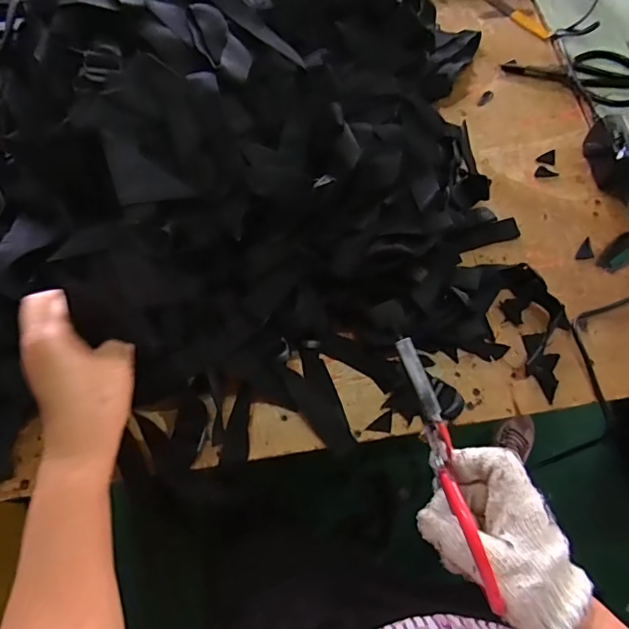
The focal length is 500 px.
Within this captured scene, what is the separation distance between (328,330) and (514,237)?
23.8 cm

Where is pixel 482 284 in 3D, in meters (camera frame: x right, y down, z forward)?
(0.176, -0.031, 0.509)

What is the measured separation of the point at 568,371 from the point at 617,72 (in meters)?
0.413

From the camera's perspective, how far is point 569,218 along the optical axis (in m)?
0.553

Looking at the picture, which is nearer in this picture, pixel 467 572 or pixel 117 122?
pixel 467 572

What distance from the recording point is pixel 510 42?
661 millimetres

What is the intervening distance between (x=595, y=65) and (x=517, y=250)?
29.7cm

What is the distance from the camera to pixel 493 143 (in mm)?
601

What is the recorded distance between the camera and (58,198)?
18.44 inches

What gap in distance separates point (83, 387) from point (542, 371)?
41.4 cm

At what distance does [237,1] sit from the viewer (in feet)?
1.530

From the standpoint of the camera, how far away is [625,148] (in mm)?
529

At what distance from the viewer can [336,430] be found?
47.3 centimetres

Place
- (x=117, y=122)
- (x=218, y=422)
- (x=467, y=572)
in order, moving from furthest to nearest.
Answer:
1. (x=218, y=422)
2. (x=117, y=122)
3. (x=467, y=572)

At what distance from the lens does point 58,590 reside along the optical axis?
302mm

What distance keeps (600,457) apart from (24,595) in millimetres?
1218

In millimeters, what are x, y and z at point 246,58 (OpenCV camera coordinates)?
(-60, -228, 454)

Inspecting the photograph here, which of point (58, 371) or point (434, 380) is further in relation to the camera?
point (434, 380)

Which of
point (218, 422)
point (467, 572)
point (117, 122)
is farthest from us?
point (218, 422)

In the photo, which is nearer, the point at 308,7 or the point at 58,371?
the point at 58,371

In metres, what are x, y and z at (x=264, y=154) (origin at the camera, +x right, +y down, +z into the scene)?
(-0.045, -0.145, 0.456)

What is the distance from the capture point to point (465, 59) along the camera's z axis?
2.102 ft

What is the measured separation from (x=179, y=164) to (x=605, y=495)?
123.2cm
